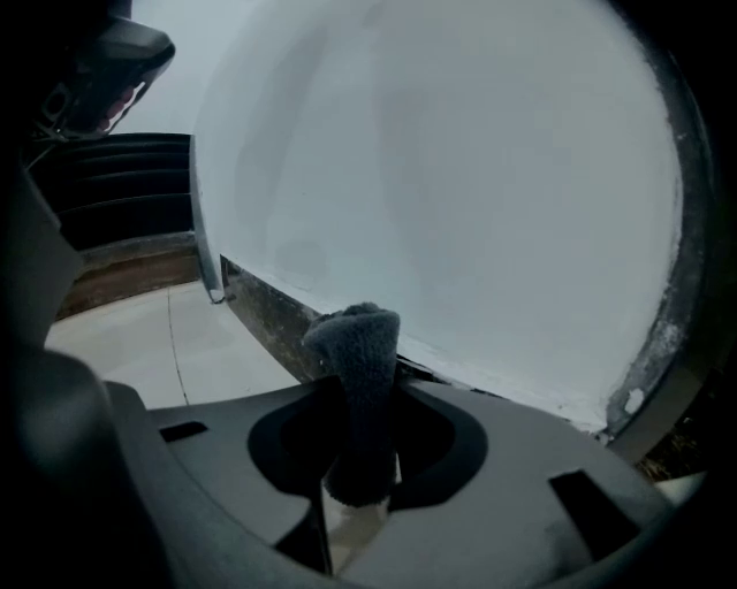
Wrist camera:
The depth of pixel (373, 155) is 4 in.
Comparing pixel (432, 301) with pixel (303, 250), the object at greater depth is pixel (303, 250).
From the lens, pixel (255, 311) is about 9 in away.
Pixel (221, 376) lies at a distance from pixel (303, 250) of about 9 in.
